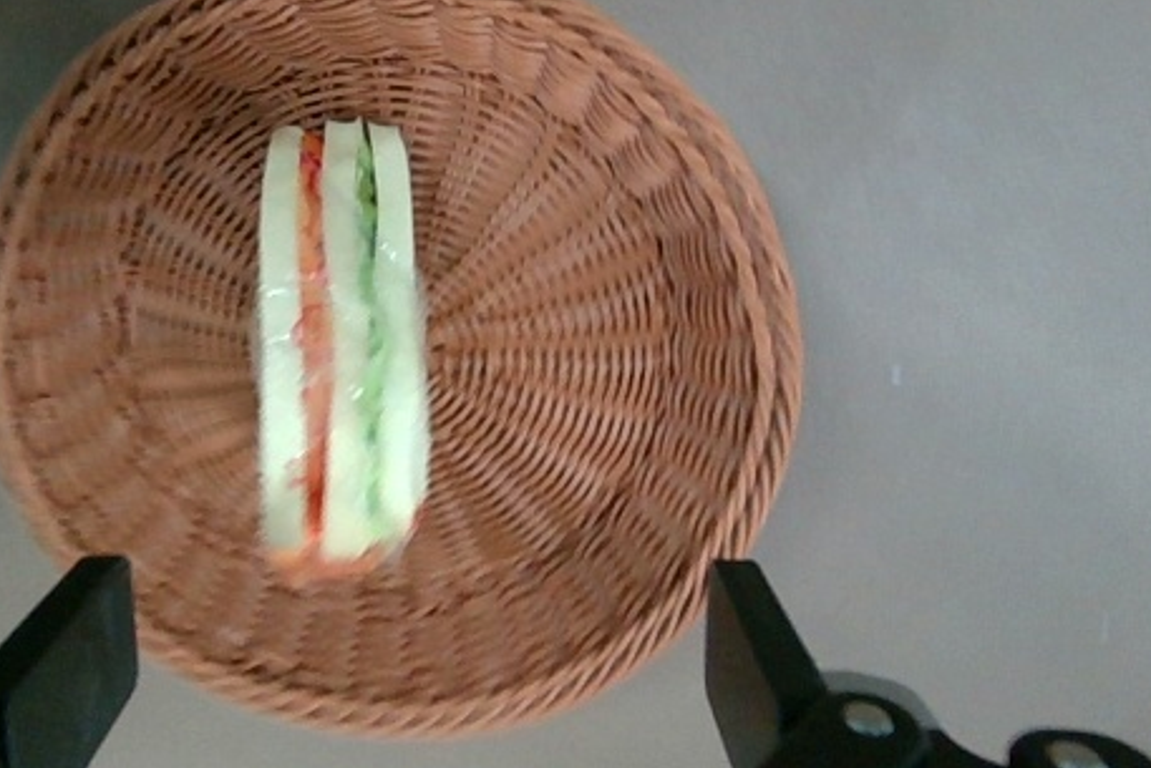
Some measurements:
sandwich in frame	YES
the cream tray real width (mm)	Not in frame
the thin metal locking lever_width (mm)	Not found
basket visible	YES
